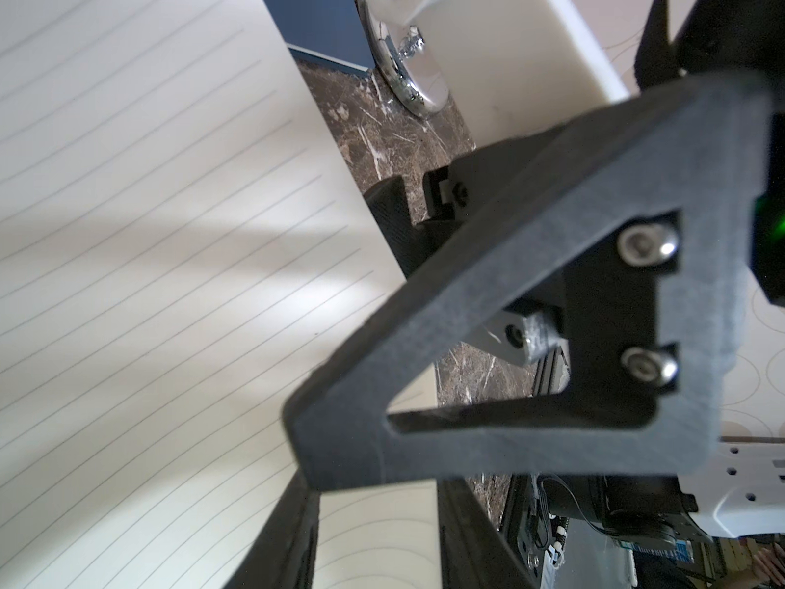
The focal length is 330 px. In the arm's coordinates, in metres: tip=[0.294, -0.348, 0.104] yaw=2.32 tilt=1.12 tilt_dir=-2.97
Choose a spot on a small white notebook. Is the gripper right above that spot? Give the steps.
Small white notebook: at (151, 258)
Where the gripper would land: (229, 464)
Gap right in the picture ~ -0.051 m
Gap up in the picture ~ 0.075 m
Picture right, in the arm's axes = (cos(yaw), sin(yaw)) = (cos(2.32), sin(2.32)) = (-0.681, 0.732)
Picture up, in the arm's axes = (-sin(yaw), cos(yaw)) = (-0.732, -0.681)
Move = gap right * picture right + gap up * picture up = -0.051 * (-0.681, 0.732) + 0.075 * (-0.732, -0.681) = (-0.020, -0.088) m
Goal = tip + move = (0.294, -0.348) + (-0.020, -0.088) = (0.274, -0.436) m
Length of the move = sqrt((-0.020)**2 + (-0.088)**2) = 0.090 m
Lined up (within 0.02 m)? 0.090 >= 0.02, so no
